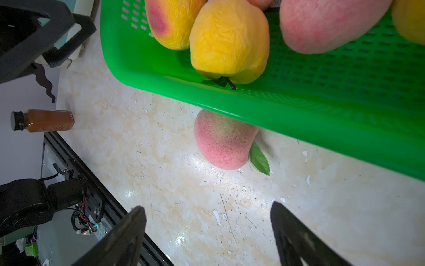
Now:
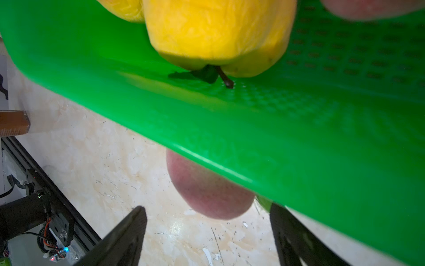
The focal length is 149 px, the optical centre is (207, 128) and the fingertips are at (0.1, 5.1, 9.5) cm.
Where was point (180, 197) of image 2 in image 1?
[197, 172]
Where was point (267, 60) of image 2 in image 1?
[253, 74]
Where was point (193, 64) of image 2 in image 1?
[214, 76]
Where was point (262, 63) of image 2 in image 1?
[251, 76]
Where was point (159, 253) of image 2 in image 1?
[178, 219]
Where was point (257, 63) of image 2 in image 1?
[248, 76]
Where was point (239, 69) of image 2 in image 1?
[239, 79]
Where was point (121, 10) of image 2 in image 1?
[169, 44]
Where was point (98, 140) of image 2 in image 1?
[133, 132]
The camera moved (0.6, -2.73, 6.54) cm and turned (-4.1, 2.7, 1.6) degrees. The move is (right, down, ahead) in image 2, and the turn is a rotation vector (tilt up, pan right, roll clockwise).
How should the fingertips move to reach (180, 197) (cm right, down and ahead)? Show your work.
Match in image 1: (197, 172)
Lens distortion: small
Without the rotation = (197, 172) rotated by (4.1, -2.7, -1.6) degrees = (191, 161)
Disparity in y = 161 − 197 = -36 px
Pixels from centre = 161 − 128 = 33 px
Depth = (focal length × move down − pixels from centre × move ahead) / disparity = (149 × (-2.73) − 33 × 6.54) / (-36) = (-406.77 − 215.82) / (-36) = -622.59 / (-36) = 17.3 cm
Right of the camera ≈ -3.1 cm
Down from the camera ≈ 7.5 cm
From the fingertips = (right, down, depth) − fingertips = (-3.1, 7.5, 17.3) − (0.1, 5.1, 9.5) = (-3.2, 2.4, 7.8) cm
Between the fingers? no
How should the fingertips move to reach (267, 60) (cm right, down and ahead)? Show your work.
Match in image 1: (253, 74)
Lens distortion: small
Without the rotation = (253, 74) rotated by (4.1, -2.7, -1.6) degrees = (245, 61)
Disparity in x = 245 − 267 = -22 px
Pixels from centre = 245 − 207 = 38 px
Depth = (focal length × move right − pixels from centre × move ahead) / disparity = (149 × 0.6 − 38 × 6.54) / (-22) = (89.4 − 248.52) / (-22) = -159.12 / (-22) = 7.2 cm
Right of the camera ≈ 2.9 cm
Down from the camera ≈ -3.1 cm
From the fingertips = (right, down, depth) − fingertips = (2.9, -3.1, 7.2) − (0.1, 5.1, 9.5) = (2.8, -8.2, -2.3) cm
Between the fingers? no
